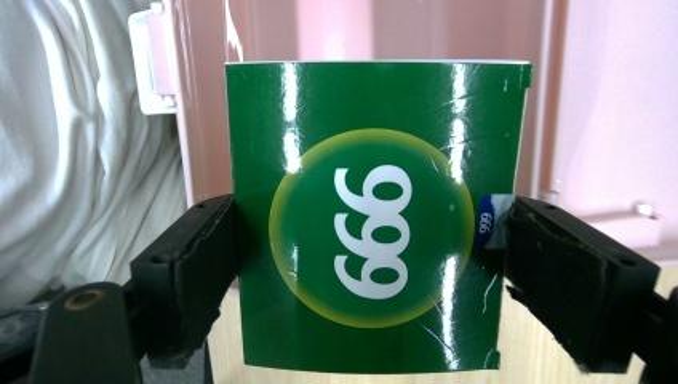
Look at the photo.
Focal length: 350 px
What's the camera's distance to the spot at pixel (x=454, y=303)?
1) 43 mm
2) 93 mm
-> 2) 93 mm
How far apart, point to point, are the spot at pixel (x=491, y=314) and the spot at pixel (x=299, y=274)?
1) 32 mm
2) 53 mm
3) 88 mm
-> 2) 53 mm
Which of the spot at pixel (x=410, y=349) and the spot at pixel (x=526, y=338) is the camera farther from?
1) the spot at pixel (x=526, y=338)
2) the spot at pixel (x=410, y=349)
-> 1) the spot at pixel (x=526, y=338)
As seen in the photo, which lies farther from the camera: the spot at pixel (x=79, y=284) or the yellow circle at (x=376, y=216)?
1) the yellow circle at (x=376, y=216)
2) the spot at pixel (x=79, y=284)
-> 2) the spot at pixel (x=79, y=284)
